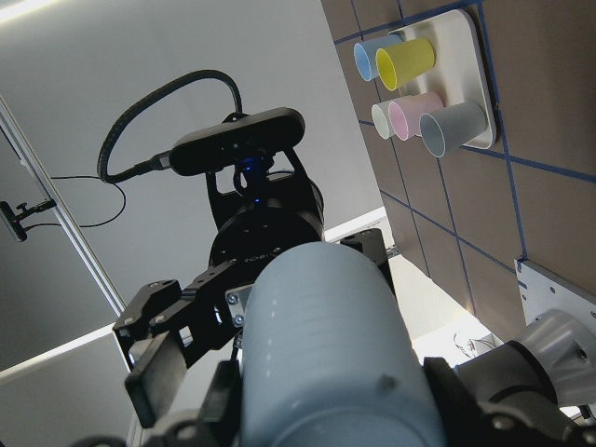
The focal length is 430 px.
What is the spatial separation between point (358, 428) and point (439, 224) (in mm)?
1034

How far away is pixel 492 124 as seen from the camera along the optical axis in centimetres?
67.5

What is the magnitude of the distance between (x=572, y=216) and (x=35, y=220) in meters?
1.489

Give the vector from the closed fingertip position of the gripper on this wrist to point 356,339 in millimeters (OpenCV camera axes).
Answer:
(4, -27, -41)

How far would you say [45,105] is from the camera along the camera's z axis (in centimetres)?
191.6

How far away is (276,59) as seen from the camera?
197.2cm

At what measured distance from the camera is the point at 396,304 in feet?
0.524

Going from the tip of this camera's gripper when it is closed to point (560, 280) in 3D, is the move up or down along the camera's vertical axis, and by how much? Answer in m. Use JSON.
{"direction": "down", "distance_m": 0.035}

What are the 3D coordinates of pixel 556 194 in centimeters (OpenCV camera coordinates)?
(35.9, -3.8, 60.9)

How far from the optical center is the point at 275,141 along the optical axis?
0.265 meters

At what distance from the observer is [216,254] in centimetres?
26.2

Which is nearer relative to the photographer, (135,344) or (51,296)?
(135,344)

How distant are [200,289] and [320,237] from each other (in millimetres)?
86

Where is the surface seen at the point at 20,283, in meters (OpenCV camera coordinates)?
(-1.427, 0.317, 2.158)

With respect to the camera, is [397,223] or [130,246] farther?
[130,246]

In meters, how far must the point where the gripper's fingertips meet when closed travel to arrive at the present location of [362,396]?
0.059

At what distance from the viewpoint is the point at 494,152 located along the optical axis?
71.2cm

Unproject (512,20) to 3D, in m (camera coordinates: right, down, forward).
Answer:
(0.268, -0.256, 0.550)

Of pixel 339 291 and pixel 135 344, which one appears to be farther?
pixel 135 344

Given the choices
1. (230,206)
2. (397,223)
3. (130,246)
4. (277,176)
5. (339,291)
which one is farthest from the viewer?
(130,246)

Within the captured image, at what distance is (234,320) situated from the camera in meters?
0.211

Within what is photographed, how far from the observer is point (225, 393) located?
0.421 feet

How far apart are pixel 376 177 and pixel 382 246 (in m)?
1.227

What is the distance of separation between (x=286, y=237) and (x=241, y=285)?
5.0cm

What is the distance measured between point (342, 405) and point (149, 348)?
95 millimetres

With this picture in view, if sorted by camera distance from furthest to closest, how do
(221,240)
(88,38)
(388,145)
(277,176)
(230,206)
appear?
(88,38), (388,145), (277,176), (230,206), (221,240)

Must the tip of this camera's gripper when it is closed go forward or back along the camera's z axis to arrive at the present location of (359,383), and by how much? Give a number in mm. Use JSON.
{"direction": "back", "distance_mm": 55}
